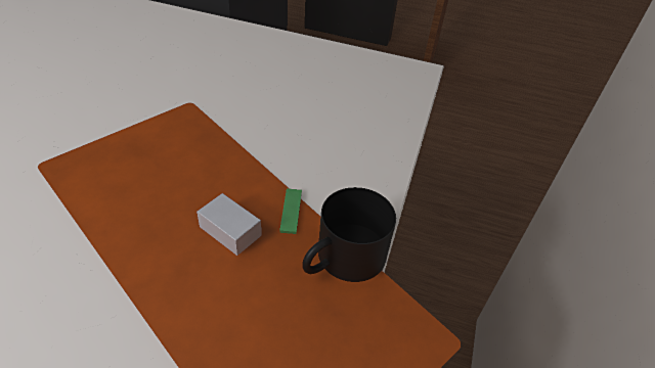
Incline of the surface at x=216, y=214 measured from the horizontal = 0 deg
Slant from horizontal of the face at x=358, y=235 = 0 deg
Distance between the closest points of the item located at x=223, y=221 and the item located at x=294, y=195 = 25 mm
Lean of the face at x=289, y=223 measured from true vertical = 90 deg
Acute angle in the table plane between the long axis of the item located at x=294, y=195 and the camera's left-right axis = 87 deg
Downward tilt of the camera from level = 45 deg
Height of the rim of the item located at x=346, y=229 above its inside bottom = 71 mm
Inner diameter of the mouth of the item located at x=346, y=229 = 88 mm
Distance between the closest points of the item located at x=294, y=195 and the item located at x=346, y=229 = 35 mm
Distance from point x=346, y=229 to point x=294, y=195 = 95 mm
